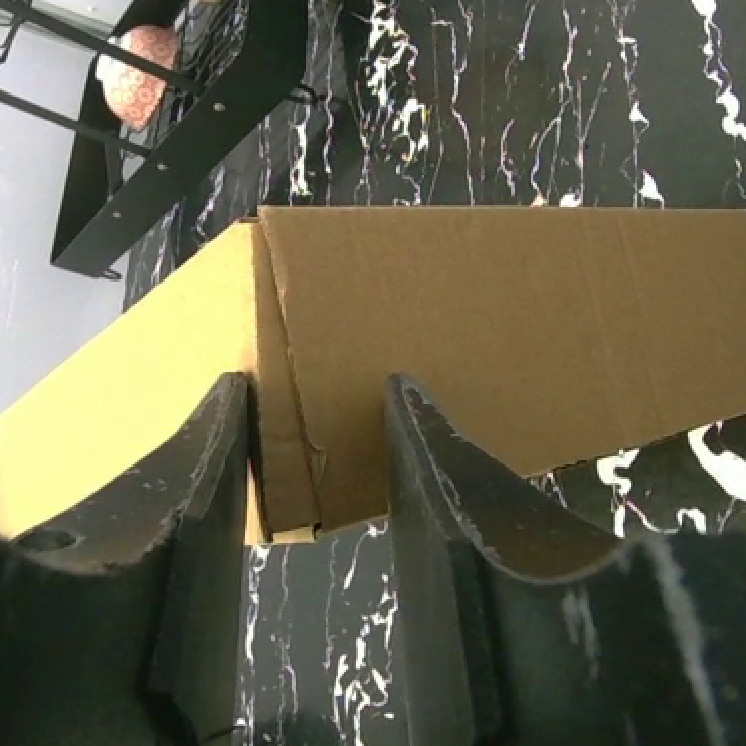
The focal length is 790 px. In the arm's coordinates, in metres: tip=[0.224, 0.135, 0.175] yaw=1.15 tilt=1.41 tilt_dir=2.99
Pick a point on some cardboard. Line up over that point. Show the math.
Cardboard: pixel (574, 332)
Going straight down, the gripper lands at: (329, 394)
Error right in the picture ~ 0.006 m
Error up in the picture ~ 0.021 m
Picture right, in the arm's axes = (cos(yaw), sin(yaw)) = (cos(1.15), sin(1.15)) = (0.408, 0.913)
Picture up, in the arm's axes = (-sin(yaw), cos(yaw)) = (-0.913, 0.408)
Move = error right * picture right + error up * picture up = 0.006 * (0.408, 0.913) + 0.021 * (-0.913, 0.408) = (-0.017, 0.014) m
Target = tip + move = (0.224, 0.135) + (-0.017, 0.014) = (0.207, 0.149) m
Distance to move = sqrt((-0.017)**2 + 0.014**2) = 0.022 m
Lined up to begin with (within 0.02 m)? 0.022 >= 0.02, so no
